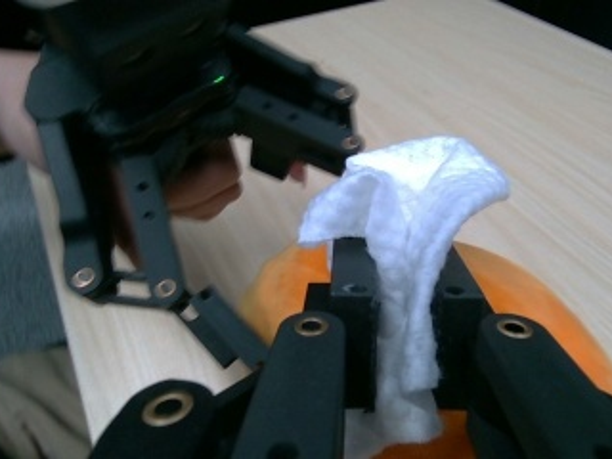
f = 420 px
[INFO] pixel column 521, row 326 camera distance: 2.5 in
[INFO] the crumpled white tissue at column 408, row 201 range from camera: 3.4 in
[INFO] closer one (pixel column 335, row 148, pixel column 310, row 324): pixel column 310, row 324
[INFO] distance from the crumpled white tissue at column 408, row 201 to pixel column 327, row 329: 1.4 in
